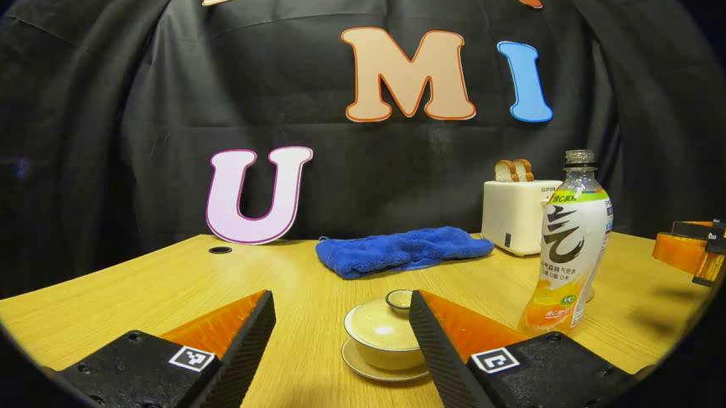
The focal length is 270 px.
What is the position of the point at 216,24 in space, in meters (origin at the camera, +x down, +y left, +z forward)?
(-0.666, 0.481, 0.600)

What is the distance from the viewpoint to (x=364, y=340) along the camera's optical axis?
16.1 centimetres

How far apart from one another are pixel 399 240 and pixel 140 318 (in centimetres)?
42.2

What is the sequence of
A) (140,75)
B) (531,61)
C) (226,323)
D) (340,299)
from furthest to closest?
(531,61) → (140,75) → (340,299) → (226,323)

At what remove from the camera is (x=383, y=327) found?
0.559 ft

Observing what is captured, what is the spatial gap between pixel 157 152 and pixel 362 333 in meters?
0.73

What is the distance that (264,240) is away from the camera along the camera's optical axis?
2.039ft

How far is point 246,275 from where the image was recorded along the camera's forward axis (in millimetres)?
406

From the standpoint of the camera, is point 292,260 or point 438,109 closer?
point 292,260

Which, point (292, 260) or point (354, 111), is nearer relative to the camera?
point (292, 260)

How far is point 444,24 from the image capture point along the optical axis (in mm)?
631

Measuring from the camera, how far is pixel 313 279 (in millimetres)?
413

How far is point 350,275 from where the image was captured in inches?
16.39

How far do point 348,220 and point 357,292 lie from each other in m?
0.35

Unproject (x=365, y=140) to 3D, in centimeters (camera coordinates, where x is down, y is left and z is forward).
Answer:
(-18.6, -0.7, 67.4)

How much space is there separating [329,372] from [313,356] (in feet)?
0.09

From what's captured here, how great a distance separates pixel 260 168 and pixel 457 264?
21.48 inches

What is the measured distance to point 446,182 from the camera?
695 millimetres

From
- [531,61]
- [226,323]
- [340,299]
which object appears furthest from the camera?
[531,61]

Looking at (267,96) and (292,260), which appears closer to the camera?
(292,260)

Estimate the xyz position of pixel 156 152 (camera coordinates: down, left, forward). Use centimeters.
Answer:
(-14.4, 56.3, 56.2)

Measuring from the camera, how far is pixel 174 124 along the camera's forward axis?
0.60 meters

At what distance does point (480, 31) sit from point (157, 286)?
1075mm
